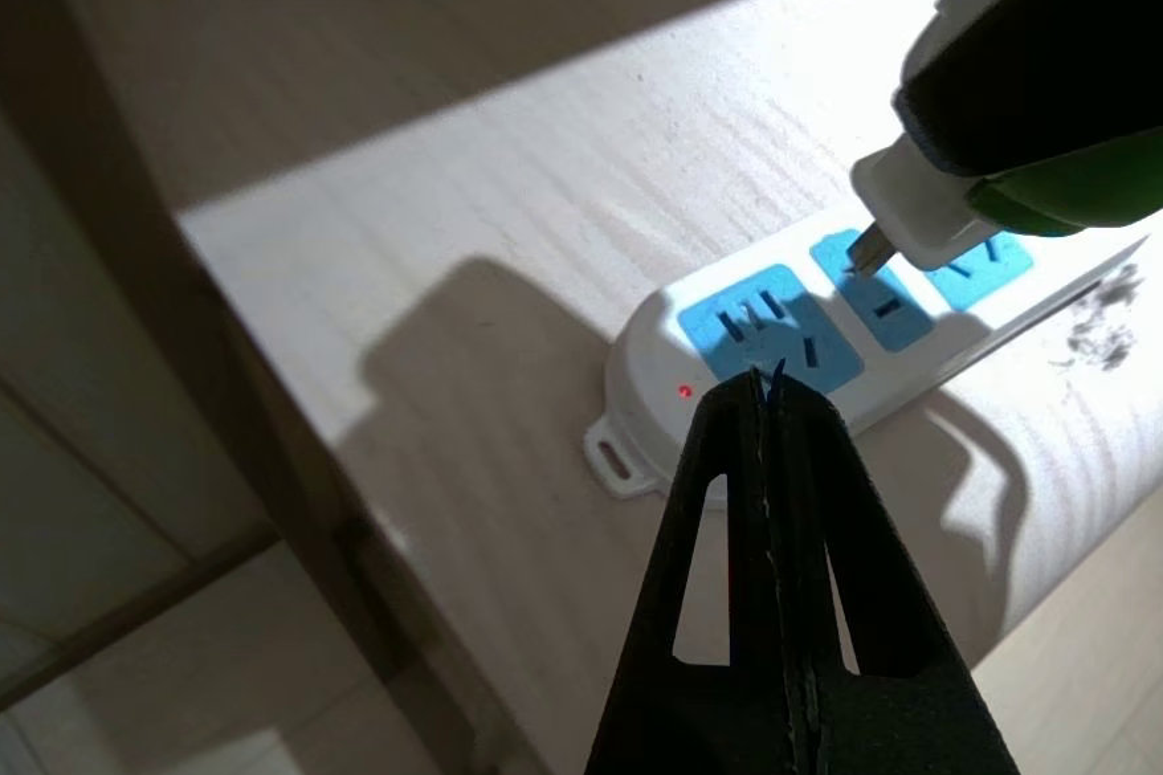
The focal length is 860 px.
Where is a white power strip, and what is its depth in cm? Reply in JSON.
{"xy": [882, 334], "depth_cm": 22.3}
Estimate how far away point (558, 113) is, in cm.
27.0
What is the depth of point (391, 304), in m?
0.226
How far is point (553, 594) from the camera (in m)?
0.206
